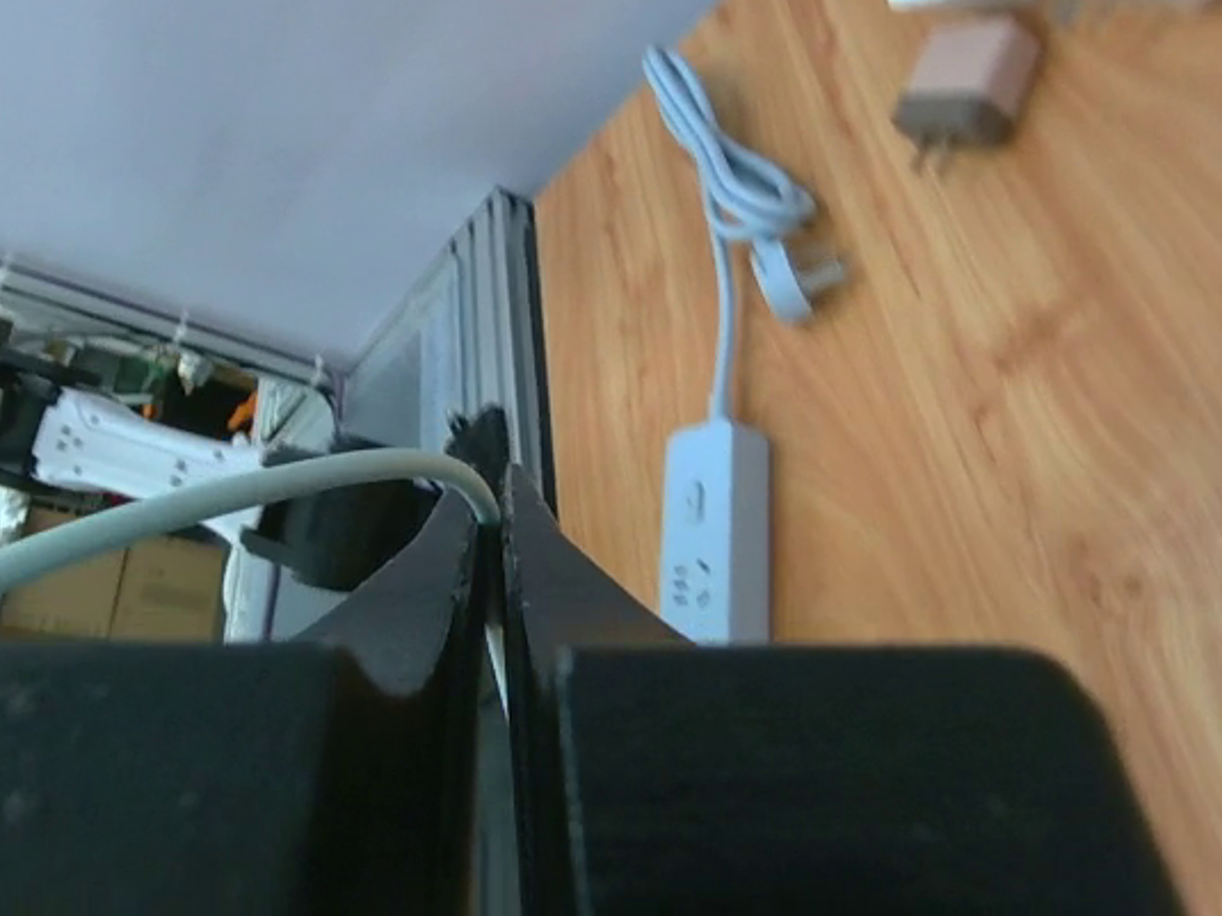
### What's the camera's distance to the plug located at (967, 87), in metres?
Maybe 0.340 m.

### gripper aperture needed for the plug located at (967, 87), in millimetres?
Maybe 46 mm.

